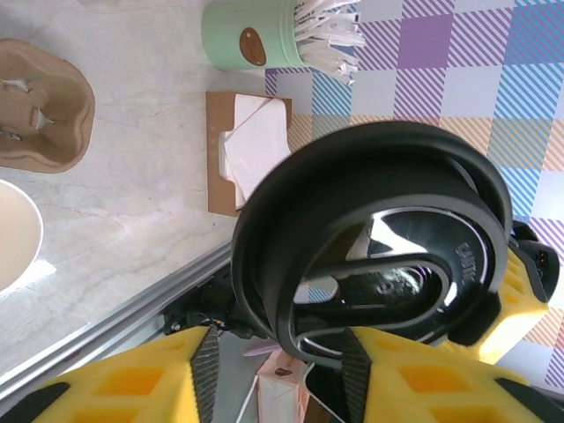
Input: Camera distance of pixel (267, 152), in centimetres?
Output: That's 68 centimetres.
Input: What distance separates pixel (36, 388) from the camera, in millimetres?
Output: It's roughly 381 millimetres from the lens.
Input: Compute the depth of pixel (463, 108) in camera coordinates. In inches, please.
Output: Approximately 25 inches.
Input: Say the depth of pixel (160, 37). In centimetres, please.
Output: I'd estimate 46 centimetres.
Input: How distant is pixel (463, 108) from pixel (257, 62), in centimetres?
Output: That's roughly 39 centimetres.
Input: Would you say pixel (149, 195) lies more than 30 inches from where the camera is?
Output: no
